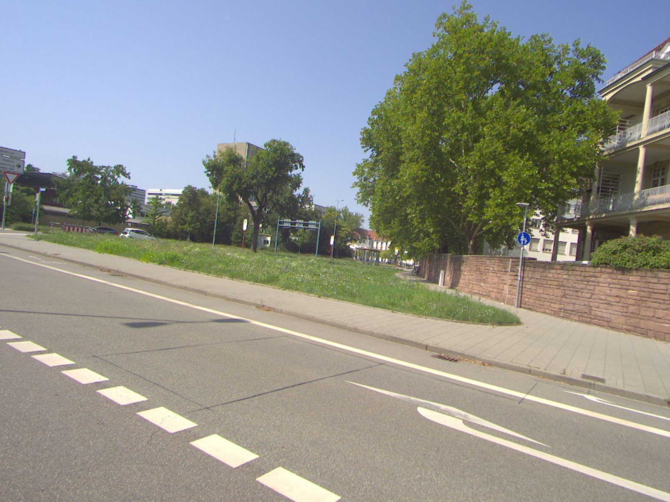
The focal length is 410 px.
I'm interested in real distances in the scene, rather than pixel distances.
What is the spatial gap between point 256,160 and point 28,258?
24239 mm

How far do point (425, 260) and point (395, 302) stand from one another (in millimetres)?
29744

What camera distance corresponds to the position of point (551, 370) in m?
7.28

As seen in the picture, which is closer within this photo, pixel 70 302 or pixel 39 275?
pixel 70 302

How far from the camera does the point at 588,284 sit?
1533cm

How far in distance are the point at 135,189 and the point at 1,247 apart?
53.9m

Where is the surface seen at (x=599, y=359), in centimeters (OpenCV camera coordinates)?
(567, 225, 861)

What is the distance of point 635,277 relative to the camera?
13663mm

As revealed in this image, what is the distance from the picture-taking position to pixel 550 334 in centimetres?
1146

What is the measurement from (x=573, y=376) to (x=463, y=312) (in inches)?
195

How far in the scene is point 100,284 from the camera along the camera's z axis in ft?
38.2

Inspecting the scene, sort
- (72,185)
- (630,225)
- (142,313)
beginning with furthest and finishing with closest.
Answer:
1. (72,185)
2. (630,225)
3. (142,313)

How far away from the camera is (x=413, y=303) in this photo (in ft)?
41.1

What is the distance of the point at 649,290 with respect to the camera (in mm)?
13255

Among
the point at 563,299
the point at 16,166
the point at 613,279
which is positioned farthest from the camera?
the point at 16,166

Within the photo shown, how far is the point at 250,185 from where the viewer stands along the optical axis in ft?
126

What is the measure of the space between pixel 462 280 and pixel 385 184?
11.9m

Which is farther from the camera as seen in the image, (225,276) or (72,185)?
(72,185)

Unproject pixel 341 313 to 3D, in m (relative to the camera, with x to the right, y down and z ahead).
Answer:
(0.17, 1.60, 10.92)

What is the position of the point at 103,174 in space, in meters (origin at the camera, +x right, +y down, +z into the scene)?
(-38.29, -12.20, 70.09)

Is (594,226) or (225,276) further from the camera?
(594,226)

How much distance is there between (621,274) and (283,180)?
2889 centimetres

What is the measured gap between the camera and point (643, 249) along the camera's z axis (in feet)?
45.9
